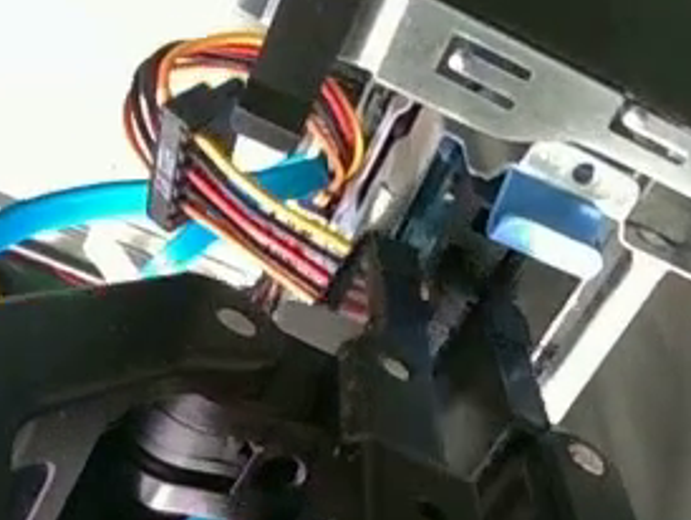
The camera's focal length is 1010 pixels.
Operator: Find the distance between the spot at (165, 203) and the camera. (in cm) Roughly is fine. Spell it out.
Robot: sixteen centimetres
Operator: Find the distance between the spot at (543, 193) and the camera. (in cm) Roughly is fine. Spell it out.
Robot: fifteen centimetres
Operator: Find the distance between the spot at (621, 498) and the camera. (in cm) Roughly is fine. Spell it out.
Robot: twelve centimetres
Operator: Find the distance between the spot at (306, 71) and the camera. (in cm) Roughly is fine. Spell it out.
Robot: thirteen centimetres
Operator: Find the distance between the spot at (603, 299) and the camera. (in cm) Roughly is fine. Spell it out.
Robot: sixteen centimetres
Operator: Find the distance between the spot at (424, 321) and the camera. (in cm) Roughly is fine. Spell it out.
Robot: fourteen centimetres
